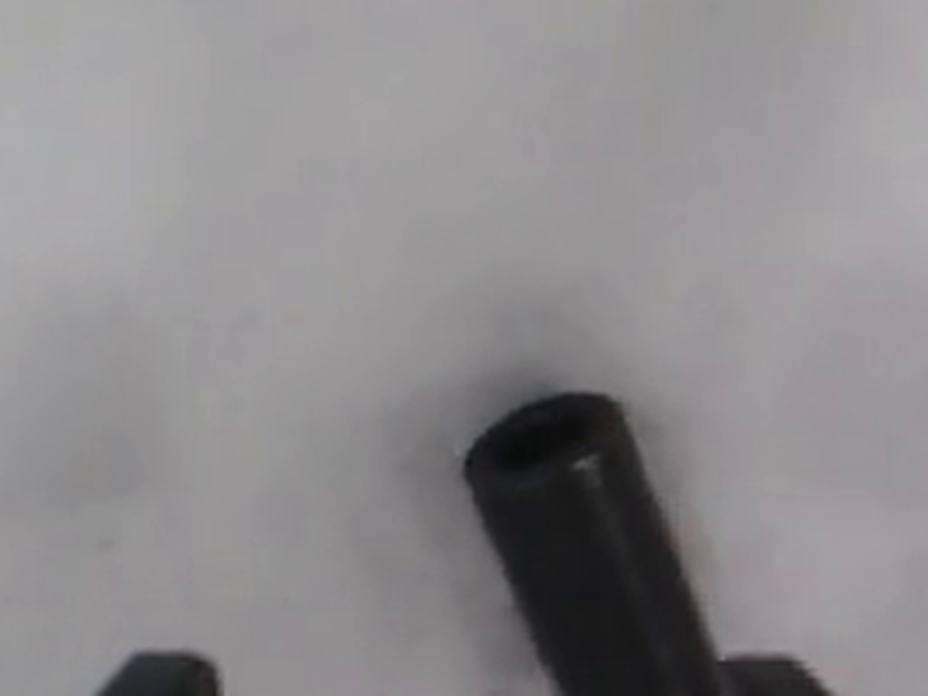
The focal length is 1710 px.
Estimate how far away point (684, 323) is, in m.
0.184
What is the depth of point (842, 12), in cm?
17.2
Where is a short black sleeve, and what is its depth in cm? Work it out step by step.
Pixel: (597, 564)
Endpoints: (516, 602), (672, 540)
Apparent size = √((672 − 516)² + (602 − 540)²) = 168 px
Real size ≈ 1.7 cm
Depth = focal length × real size ÷ apparent size = 1710 × 1.7 ÷ 168 = 17.3 cm
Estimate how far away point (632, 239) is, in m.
0.181
